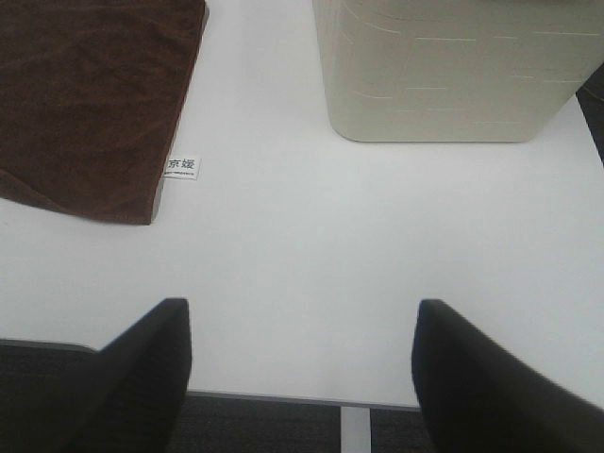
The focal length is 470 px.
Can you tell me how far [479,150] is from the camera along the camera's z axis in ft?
1.628

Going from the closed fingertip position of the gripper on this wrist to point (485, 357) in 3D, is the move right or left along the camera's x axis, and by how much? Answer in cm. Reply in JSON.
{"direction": "right", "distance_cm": 3.4}

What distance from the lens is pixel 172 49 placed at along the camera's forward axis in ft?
1.647

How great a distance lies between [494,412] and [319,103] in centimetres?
44.7

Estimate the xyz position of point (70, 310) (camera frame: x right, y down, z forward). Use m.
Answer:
(-0.178, 0.077, 0.366)

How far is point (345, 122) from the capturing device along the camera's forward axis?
451 mm

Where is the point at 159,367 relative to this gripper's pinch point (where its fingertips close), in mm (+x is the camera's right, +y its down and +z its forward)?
(-29, 0, -25)

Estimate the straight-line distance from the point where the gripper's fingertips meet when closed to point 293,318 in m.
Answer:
0.268

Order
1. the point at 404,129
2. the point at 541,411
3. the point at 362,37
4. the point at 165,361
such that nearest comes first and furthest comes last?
1. the point at 541,411
2. the point at 165,361
3. the point at 362,37
4. the point at 404,129

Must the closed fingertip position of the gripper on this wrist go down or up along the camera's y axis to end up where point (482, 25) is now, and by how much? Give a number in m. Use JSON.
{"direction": "up", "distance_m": 0.167}

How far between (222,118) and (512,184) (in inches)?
11.81

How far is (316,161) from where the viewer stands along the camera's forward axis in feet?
1.522

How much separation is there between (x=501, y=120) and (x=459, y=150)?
0.163ft

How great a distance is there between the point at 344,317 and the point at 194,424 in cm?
13.8

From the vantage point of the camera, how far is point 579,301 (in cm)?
41.4

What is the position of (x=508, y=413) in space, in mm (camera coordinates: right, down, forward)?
(32, 31, 73)

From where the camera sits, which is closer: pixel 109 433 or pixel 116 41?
pixel 109 433

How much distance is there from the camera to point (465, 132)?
477 millimetres

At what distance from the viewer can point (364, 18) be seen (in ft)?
1.121

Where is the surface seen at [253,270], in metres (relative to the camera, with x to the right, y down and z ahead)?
(-0.041, 0.051, 0.400)

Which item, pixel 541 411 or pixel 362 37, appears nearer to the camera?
pixel 541 411

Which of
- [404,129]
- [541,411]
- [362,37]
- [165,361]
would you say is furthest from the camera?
[404,129]

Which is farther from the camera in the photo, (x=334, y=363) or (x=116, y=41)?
(x=116, y=41)

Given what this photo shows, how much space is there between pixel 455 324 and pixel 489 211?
38.6 centimetres

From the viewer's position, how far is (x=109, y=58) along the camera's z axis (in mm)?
487

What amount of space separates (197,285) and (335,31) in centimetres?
23.2

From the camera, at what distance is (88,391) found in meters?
0.075
